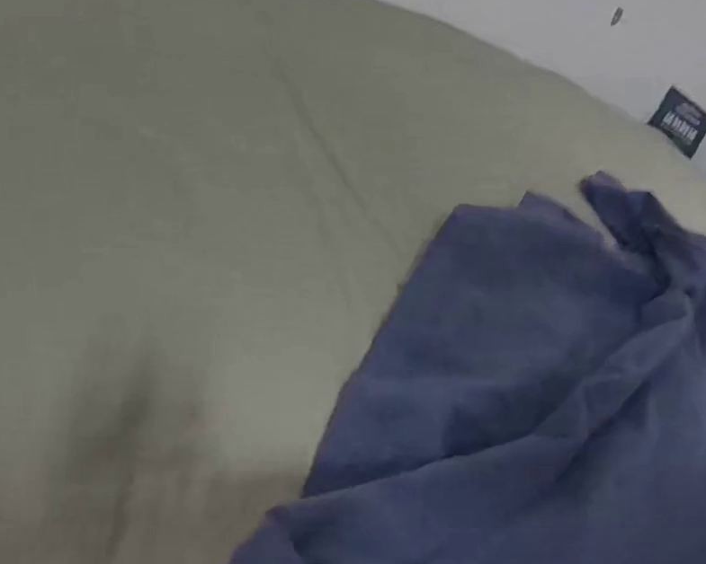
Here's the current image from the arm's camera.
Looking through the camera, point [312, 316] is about 22 centimeters away.
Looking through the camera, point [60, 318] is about 17 centimeters away.
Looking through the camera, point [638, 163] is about 68 centimeters away.
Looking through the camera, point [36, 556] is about 11 centimeters away.
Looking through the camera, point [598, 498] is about 18 centimeters away.
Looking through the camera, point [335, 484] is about 16 centimeters away.
